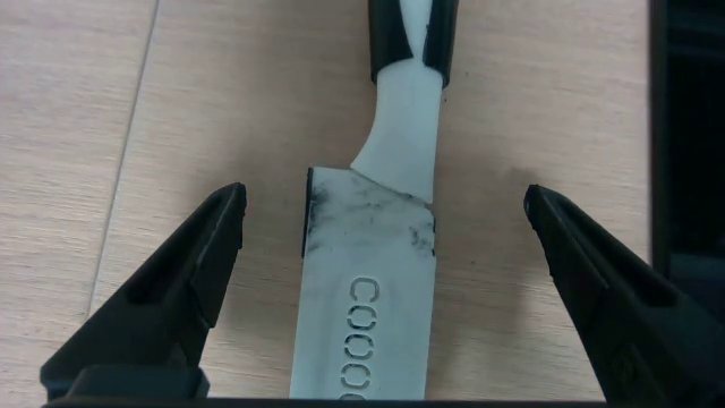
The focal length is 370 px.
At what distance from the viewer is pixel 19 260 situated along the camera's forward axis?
0.383 ft

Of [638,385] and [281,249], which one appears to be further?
[281,249]

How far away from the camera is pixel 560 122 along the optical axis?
0.126 meters

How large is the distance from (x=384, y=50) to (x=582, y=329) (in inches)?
3.67

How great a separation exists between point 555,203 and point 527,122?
0.034 m

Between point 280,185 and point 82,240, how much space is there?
6.5cm

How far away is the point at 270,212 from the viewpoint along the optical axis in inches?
4.72

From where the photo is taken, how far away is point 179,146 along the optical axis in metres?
0.122

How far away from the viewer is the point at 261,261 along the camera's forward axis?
118mm

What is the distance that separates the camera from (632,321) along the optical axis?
7.3 centimetres

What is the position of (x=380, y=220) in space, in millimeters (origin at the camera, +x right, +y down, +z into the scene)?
(6, 5, 106)

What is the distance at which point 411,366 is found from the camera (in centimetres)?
10.2

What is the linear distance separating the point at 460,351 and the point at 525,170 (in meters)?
0.063

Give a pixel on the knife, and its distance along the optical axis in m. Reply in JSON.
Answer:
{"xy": [380, 261], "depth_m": 0.104}

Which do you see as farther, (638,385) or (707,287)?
(707,287)

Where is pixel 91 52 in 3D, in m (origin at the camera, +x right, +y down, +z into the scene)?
(-0.091, -0.051, 0.126)

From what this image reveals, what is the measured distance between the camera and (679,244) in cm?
12.4
